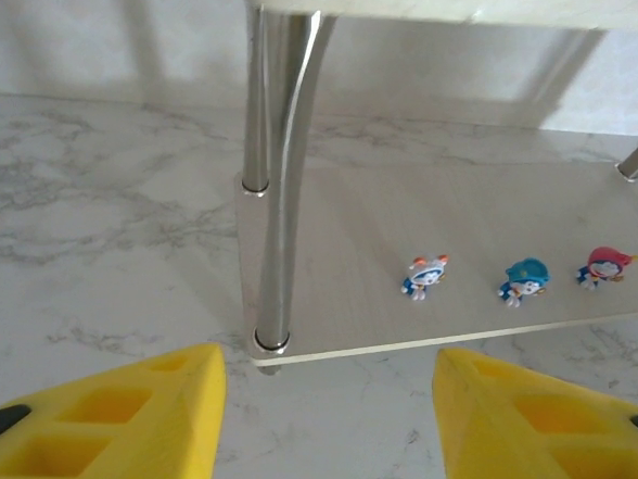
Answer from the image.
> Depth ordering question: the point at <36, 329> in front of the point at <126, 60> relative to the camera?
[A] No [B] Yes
B
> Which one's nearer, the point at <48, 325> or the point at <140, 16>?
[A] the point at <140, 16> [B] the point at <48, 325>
B
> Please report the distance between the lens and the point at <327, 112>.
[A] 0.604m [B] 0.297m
A
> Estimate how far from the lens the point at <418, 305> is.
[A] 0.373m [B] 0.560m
A
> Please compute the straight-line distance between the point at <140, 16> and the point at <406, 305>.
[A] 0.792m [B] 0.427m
B
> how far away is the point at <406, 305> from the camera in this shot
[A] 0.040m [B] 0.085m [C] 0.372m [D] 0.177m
C
